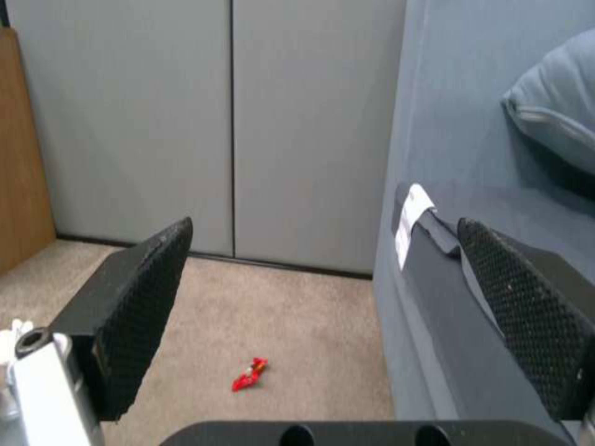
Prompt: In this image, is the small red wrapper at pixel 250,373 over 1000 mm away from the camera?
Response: no

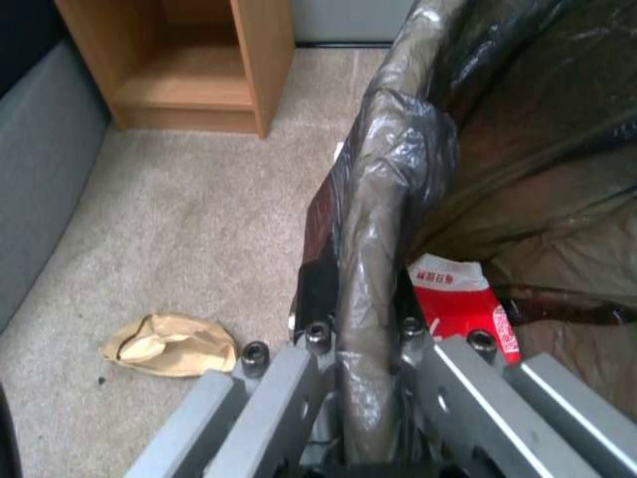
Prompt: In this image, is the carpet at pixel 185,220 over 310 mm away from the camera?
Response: yes

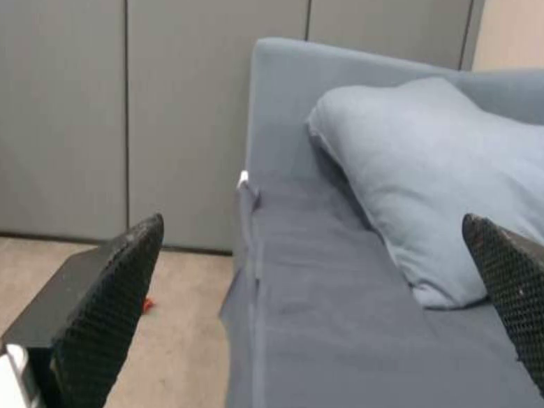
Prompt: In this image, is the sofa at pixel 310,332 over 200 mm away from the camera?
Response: yes

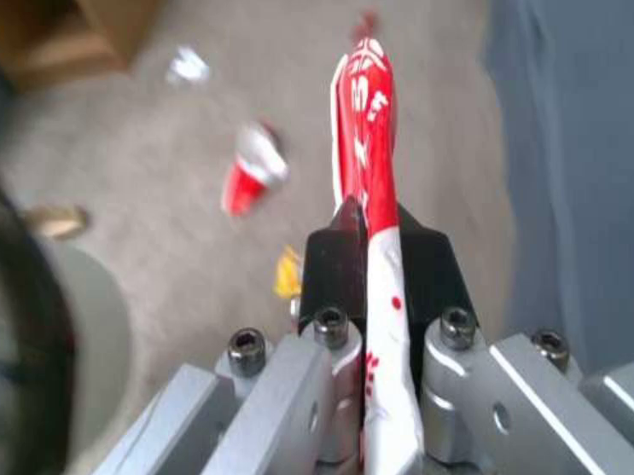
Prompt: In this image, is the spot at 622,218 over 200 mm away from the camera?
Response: yes

